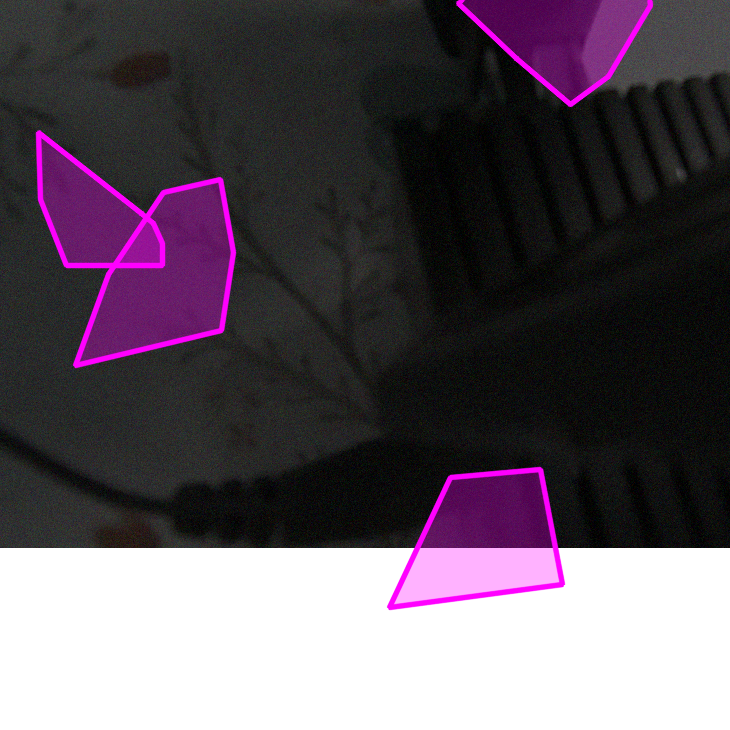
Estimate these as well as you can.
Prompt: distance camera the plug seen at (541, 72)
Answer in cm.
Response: 8.1

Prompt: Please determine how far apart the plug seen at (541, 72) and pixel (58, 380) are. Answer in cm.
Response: 6.9

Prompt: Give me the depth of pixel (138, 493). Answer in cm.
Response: 7.6

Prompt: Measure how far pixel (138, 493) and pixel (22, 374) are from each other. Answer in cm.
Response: 2.0

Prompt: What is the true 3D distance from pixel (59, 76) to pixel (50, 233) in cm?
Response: 2.3

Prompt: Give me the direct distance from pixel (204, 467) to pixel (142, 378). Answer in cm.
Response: 1.3

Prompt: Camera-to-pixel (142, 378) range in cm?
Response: 8.2

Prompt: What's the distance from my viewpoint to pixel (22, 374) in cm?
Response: 8.4

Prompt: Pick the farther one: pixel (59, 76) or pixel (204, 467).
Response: pixel (59, 76)

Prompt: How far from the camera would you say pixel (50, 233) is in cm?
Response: 9.3

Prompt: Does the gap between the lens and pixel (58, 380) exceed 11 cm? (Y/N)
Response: N

